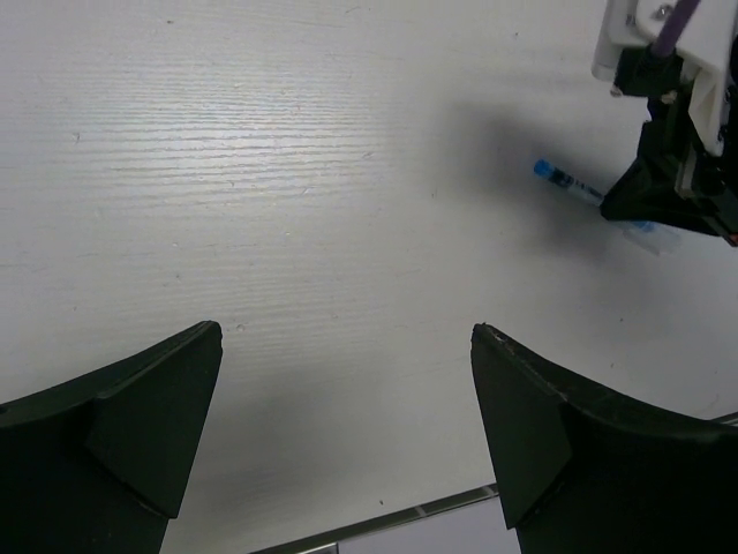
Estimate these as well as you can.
Input: How far off is the spot at pixel column 262, row 406 from whoever took this picture? Give it in m.
Output: 0.258 m
Input: Checking: how far is the spot at pixel column 337, row 53 from the spot at pixel column 156, row 352? Give it in m.
Output: 0.212 m
Input: Range to the spot at pixel column 156, row 352? Give it in m.
Output: 0.112 m
Input: Which sits further from the lens, the spot at pixel column 506, row 392 or the spot at pixel column 329, row 151?
Output: the spot at pixel column 329, row 151
Input: Along the viewing direction, how far away is the spot at pixel column 271, row 234? Give it in m.
Output: 0.253 m
